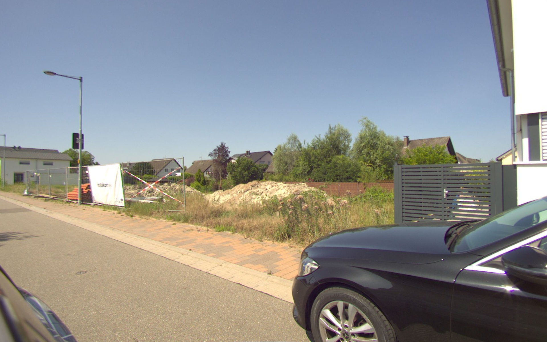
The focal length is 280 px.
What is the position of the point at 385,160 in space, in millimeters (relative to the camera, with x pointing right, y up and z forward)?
(14968, 1146, 36513)

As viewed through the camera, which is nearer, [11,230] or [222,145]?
[11,230]

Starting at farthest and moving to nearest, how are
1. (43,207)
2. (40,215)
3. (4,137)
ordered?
(4,137)
(43,207)
(40,215)

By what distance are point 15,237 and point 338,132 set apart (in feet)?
137

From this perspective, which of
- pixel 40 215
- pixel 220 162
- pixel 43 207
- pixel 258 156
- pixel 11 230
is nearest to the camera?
pixel 11 230

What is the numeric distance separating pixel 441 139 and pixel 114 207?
169 ft

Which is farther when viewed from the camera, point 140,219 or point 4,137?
point 4,137

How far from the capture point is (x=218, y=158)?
2002 inches

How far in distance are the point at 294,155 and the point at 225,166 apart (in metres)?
14.6

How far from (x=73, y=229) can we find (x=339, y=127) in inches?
1655

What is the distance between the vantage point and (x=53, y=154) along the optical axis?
219 feet

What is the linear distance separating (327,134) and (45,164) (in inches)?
2417

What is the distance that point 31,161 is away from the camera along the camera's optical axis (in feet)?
199

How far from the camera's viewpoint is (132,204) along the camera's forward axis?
38.0 feet

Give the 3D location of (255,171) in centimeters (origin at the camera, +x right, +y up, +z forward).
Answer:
(-238, -18, 4750)

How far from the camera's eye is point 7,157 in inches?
2265

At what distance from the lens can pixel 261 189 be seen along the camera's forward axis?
35.0 metres

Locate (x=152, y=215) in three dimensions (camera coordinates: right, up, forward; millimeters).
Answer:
(-4108, -1546, 9991)

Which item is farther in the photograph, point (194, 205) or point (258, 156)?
point (258, 156)

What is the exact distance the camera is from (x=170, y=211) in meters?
10.3

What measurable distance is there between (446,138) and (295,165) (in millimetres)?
27218

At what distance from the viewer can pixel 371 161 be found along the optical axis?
36.6 meters

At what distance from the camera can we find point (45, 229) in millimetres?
8240
